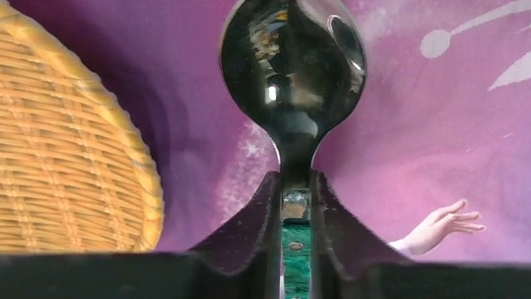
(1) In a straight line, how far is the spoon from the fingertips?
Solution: 53 mm
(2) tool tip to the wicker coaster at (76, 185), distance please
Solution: 106 mm
